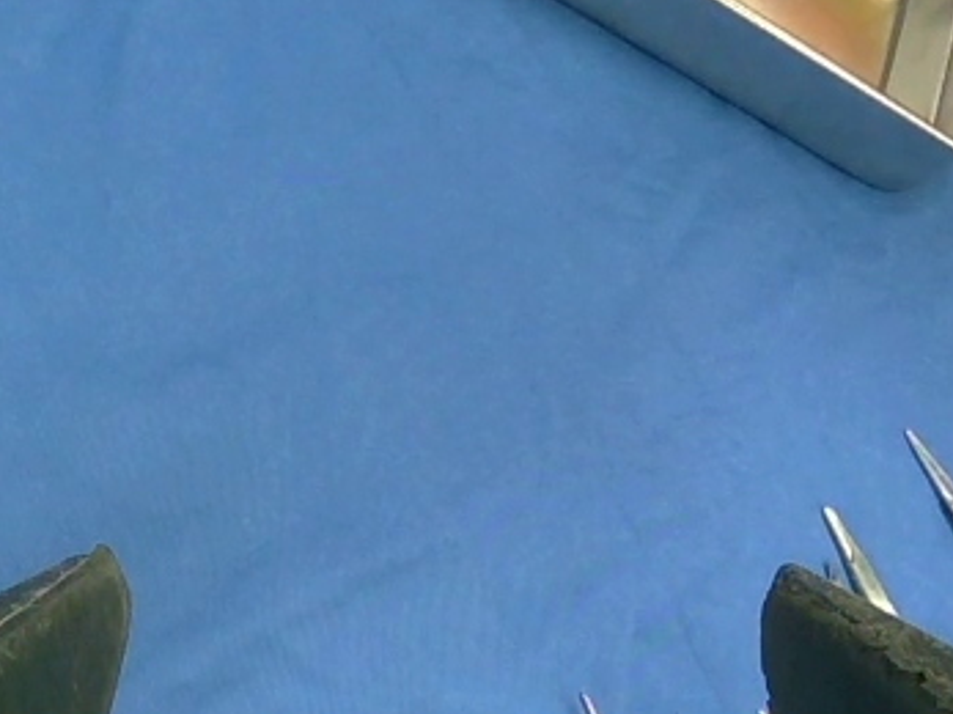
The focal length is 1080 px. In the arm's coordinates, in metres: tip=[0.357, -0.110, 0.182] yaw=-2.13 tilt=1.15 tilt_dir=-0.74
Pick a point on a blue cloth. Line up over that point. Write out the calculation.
Blue cloth: at (81, 166)
Spot straight below the gripper: (227, 654)
Error right in the picture: about -0.050 m
Error up in the picture: about 0.137 m
Picture right, in the arm's axes = (cos(yaw), sin(yaw)) = (cos(-2.13), sin(-2.13)) = (-0.531, -0.848)
Picture up, in the arm's axes = (-sin(yaw), cos(yaw)) = (0.848, -0.531)
Move = error right * picture right + error up * picture up = -0.050 * (-0.531, -0.848) + 0.137 * (0.848, -0.531) = (0.143, -0.030) m
Goal = tip + move = (0.357, -0.110) + (0.143, -0.030) = (0.500, -0.140) m
Distance to move = sqrt(0.143^2 + (-0.030)^2) = 0.146 m
Lined up already (within 0.02 m)? 0.146 >= 0.02, so no
